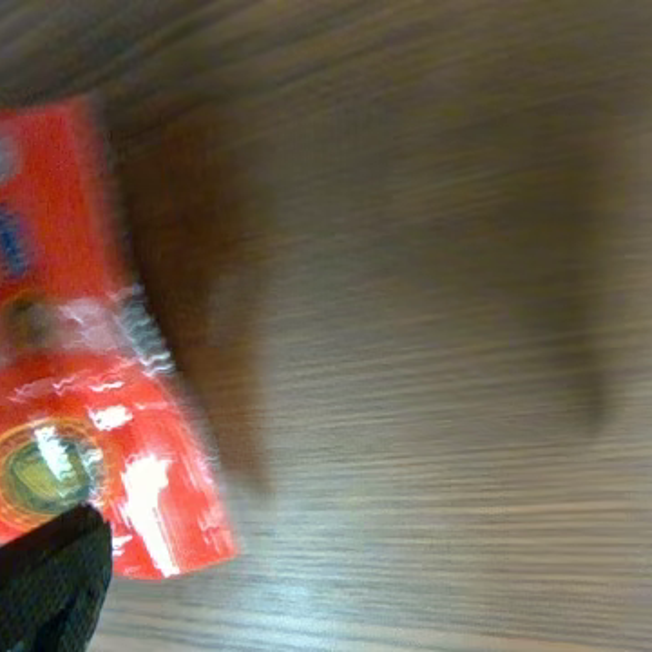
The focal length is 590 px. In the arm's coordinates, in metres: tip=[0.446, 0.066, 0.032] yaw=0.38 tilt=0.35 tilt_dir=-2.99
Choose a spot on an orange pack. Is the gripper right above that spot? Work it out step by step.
Orange pack: at (0, 413)
Going straight down, the gripper lands at: (444, 431)
Offset right in the image: about -0.092 m
Offset up in the image: about 0.002 m
Image right, in the arm's axes = (cos(yaw), sin(yaw)) = (cos(0.38), sin(0.38)) = (0.929, 0.371)
Image up, in the arm's axes = (-sin(yaw), cos(yaw)) = (-0.371, 0.929)
Move = offset right * image right + offset up * image up = -0.092 * (0.929, 0.371) + 0.002 * (-0.371, 0.929) = (-0.086, -0.032) m
Goal = tip + move = (0.446, 0.066) + (-0.086, -0.032) = (0.360, 0.034) m
Length of the move = sqrt((-0.086)^2 + (-0.032)^2) = 0.092 m
Lined up (within 0.02 m)? 0.092 >= 0.02, so no
